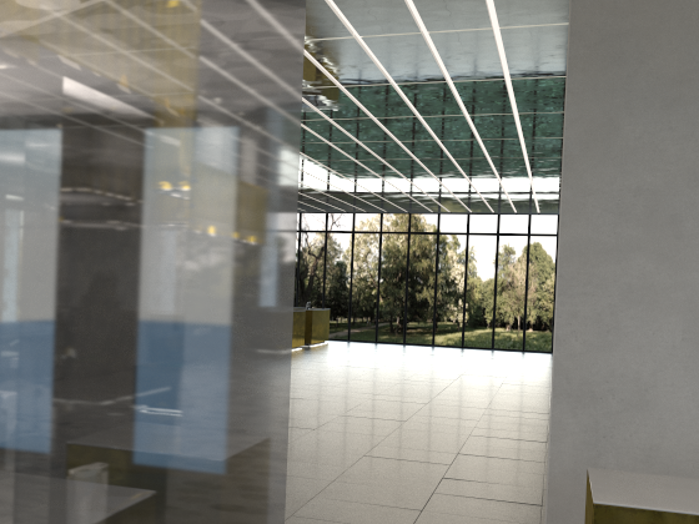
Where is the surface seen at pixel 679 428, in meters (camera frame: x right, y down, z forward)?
(2.75, 1.48, 10.54)

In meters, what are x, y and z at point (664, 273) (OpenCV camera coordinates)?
(2.63, 0.12, 10.60)

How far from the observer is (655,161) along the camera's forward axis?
10646 mm

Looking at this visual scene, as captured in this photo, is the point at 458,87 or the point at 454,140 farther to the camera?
the point at 454,140

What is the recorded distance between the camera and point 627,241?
10.7m

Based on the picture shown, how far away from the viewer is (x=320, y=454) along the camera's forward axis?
53.0ft

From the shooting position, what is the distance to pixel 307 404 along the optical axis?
22.9 m

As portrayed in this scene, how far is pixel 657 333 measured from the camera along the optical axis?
10.6 metres

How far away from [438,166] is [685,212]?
21.0m

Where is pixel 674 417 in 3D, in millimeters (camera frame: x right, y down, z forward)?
(2712, 1383, 10554)

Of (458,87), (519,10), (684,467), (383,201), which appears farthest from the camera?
(383,201)

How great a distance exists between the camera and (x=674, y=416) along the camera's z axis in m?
10.5

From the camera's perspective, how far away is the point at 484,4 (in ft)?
45.3

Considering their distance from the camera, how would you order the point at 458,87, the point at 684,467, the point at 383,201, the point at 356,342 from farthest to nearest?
the point at 356,342 → the point at 383,201 → the point at 458,87 → the point at 684,467

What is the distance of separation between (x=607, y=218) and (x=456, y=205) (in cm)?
3483

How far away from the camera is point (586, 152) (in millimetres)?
10737

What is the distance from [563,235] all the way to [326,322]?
123ft

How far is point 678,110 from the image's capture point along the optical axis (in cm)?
1063

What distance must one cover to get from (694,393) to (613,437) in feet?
2.45

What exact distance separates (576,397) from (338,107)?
1163 cm

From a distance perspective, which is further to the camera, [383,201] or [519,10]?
[383,201]

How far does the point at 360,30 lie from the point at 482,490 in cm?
616

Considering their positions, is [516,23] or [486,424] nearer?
[516,23]
